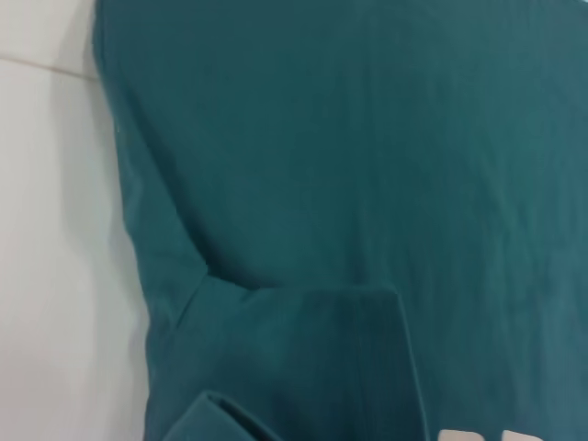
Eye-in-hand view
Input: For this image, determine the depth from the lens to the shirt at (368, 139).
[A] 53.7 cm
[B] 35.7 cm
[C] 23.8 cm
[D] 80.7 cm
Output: B
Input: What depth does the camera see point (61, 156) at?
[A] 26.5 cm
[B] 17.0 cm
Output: A
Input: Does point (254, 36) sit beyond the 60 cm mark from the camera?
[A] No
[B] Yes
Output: A
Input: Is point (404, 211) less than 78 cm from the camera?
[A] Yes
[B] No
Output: A
